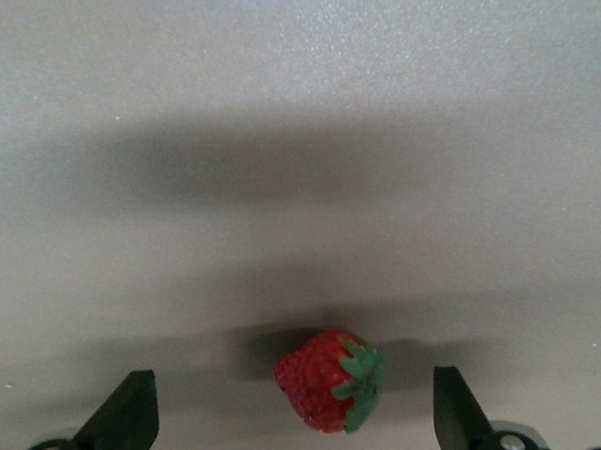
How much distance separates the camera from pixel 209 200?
157 millimetres

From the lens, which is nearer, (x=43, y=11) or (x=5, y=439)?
(x=43, y=11)

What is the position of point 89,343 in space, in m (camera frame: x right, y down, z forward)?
(-0.075, 0.042, 0.174)

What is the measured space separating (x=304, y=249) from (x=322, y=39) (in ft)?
0.220

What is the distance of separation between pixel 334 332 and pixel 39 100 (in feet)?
0.401

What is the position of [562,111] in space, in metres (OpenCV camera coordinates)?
(0.082, -0.035, 0.141)

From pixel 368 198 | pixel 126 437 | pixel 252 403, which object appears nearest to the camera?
pixel 126 437

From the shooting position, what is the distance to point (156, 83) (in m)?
0.149

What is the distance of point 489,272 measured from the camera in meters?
0.156

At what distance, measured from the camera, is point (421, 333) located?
164mm

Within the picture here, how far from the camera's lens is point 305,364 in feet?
0.502

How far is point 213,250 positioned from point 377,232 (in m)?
0.055

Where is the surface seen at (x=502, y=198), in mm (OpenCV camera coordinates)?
(66, -9, 149)

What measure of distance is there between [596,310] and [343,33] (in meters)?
0.125

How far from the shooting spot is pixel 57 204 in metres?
0.162

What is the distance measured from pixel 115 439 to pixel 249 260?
0.064m

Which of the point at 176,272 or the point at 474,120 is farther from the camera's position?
the point at 176,272

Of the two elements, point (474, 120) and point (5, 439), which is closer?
point (474, 120)

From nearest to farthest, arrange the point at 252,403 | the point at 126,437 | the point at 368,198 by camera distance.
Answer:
the point at 126,437 → the point at 368,198 → the point at 252,403

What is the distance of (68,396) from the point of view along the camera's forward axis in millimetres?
181

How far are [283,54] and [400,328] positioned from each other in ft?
0.326

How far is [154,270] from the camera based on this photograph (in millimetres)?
165

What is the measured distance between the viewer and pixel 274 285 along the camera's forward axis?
0.535ft
